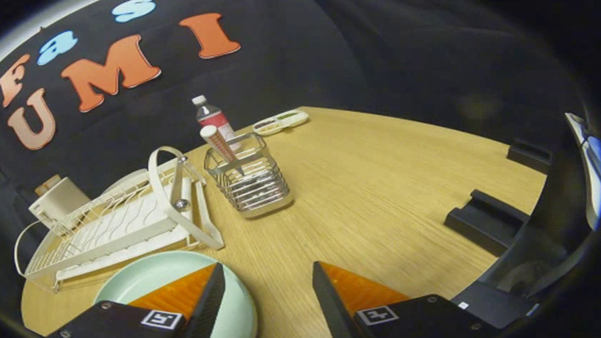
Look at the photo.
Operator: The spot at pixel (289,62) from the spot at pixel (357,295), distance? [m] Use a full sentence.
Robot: The direct distance between the spot at pixel (289,62) and the spot at pixel (357,295) works out to 0.858 m.
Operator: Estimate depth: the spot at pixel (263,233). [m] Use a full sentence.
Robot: Relative to the camera, the spot at pixel (263,233) sits at a depth of 0.239 m.
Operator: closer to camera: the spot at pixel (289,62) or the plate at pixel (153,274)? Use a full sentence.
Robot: Between the spot at pixel (289,62) and the plate at pixel (153,274), the one more in the foreground is the plate at pixel (153,274).
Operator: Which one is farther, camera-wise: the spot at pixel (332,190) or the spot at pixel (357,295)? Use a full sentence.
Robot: Looking at the spot at pixel (332,190) and the spot at pixel (357,295), the one further back is the spot at pixel (332,190).
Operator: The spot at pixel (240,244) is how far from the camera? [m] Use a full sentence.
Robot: From where the picture was taken, the spot at pixel (240,244) is about 0.234 m away.
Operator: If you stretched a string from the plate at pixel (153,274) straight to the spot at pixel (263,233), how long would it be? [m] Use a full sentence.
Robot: The distance from the plate at pixel (153,274) to the spot at pixel (263,233) is 0.143 m.
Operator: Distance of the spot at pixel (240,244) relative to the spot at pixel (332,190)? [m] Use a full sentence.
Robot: The segment joining the spot at pixel (332,190) and the spot at pixel (240,244) has a length of 0.132 m.
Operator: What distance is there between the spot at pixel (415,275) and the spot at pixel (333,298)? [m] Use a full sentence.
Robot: The 3D distance between the spot at pixel (415,275) and the spot at pixel (333,298) comes to 0.098 m.
